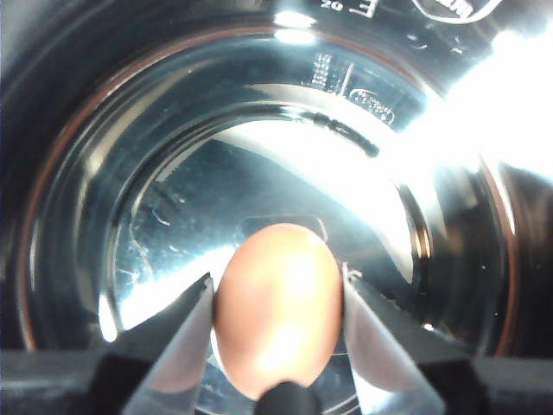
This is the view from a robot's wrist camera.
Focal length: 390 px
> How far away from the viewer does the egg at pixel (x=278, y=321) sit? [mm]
108
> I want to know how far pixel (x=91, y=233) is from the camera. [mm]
168
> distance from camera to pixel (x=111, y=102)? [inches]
6
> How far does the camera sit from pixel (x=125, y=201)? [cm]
18
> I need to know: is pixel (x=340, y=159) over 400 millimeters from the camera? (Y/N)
N
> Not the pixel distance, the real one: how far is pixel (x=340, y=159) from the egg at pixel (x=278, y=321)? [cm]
9
